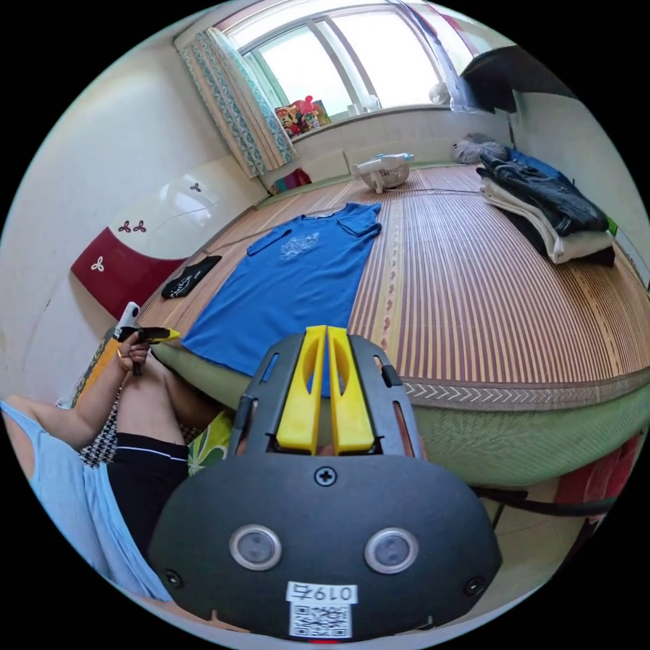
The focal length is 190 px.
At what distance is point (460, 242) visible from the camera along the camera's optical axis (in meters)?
0.402

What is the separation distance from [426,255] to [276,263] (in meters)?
0.516

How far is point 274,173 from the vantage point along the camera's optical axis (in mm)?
1884

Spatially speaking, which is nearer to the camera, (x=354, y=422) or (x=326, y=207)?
(x=354, y=422)

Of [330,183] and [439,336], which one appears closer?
[439,336]

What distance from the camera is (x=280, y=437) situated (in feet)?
0.197

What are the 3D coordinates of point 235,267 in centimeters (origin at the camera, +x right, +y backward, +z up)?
(-41.3, -81.7, 29.2)

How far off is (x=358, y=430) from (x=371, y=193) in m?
1.251

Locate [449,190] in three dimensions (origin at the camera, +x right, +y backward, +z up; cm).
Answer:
(61.0, -65.4, 66.7)

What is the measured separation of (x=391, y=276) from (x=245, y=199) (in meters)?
2.243

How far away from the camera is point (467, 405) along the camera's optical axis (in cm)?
20.6

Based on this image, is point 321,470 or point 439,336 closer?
point 321,470

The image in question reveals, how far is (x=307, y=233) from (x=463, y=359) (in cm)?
75.6

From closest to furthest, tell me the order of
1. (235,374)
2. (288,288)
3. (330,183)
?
(235,374), (288,288), (330,183)

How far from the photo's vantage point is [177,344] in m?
0.661

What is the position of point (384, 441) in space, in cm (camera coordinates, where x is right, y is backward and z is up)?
(2.1, -5.8, -3.9)

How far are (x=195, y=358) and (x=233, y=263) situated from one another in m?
0.573

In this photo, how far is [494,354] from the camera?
0.744 feet

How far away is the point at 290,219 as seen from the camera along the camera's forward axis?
3.539ft

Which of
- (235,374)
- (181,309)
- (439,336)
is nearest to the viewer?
(439,336)

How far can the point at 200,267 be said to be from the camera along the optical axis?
113.9 centimetres

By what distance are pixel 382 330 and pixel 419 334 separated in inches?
2.66

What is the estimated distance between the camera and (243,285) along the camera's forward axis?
2.231 ft
